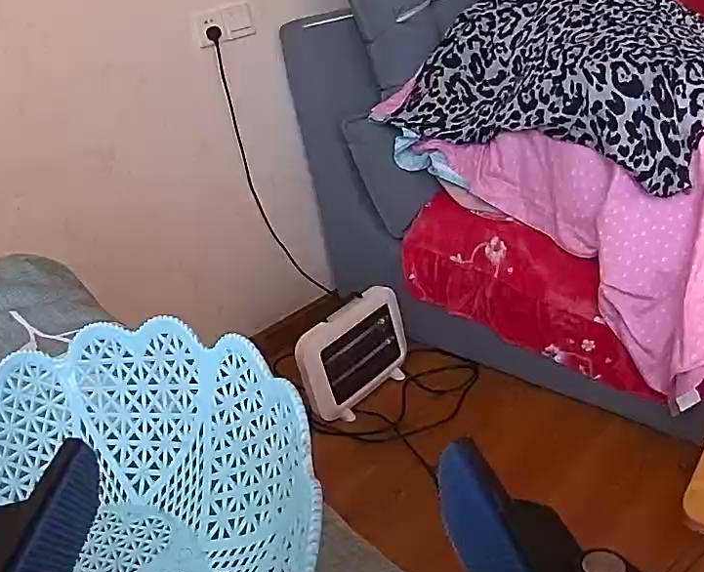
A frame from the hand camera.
1. What's nearer the camera in this picture, pixel 510,375 or pixel 650,495? Use a full sentence.
Looking at pixel 510,375 and pixel 650,495, the camera sits closer to pixel 650,495.
2. distance from camera to pixel 289,194? A rough figure will do. Use a full sentence.
Pixel 289,194 is at a depth of 1.7 metres.
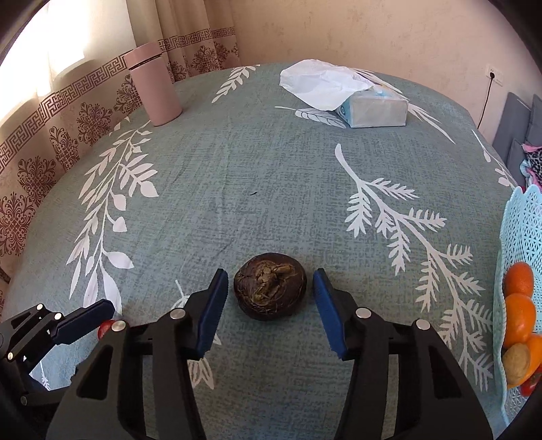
3. What's nearer the camera in this picture, pixel 261,155 or pixel 348,356? Use a full sentence.
Looking at pixel 261,155 and pixel 348,356, the camera sits closer to pixel 348,356.
4. distance from camera to pixel 275,97? A rough figure will do. Use a full sentence.
Pixel 275,97 is at a depth of 0.3 metres.
